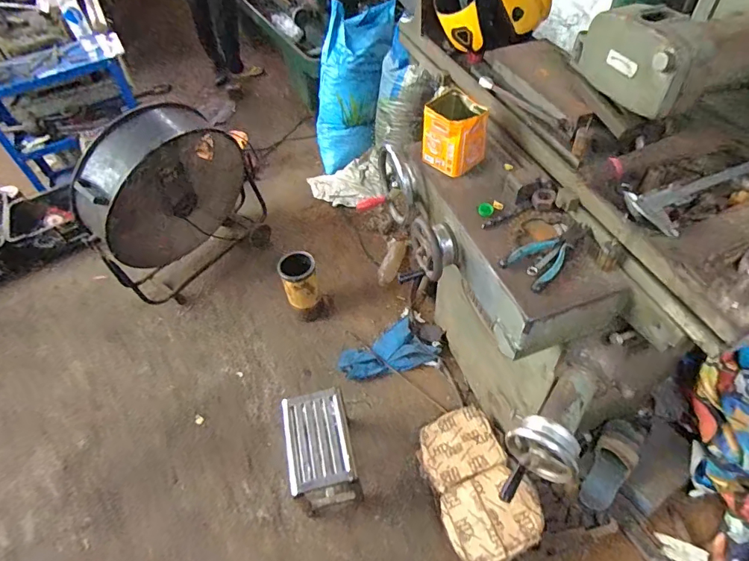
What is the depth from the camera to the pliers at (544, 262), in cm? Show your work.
Opposite edges: (499, 265), (585, 230)
Actual size across the view ~ 18.2 cm
Size in the image = sqrt((585 - 499)**2 + (265 - 230)**2) = 93 px
Focal length ~ 450 px
Distance = focal length * actual size / size in the image = 450 * 18.2 / 93 = 88.1 cm
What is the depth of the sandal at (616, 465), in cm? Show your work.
Opposite edges: (628, 420), (594, 512)
Actual size across the view ~ 29.5 cm
Size in the image = sqrt((628 - 594)**2 + (512 - 420)**2) = 98 px
Distance = focal length * actual size / size in the image = 450 * 29.5 / 98 = 135.5 cm
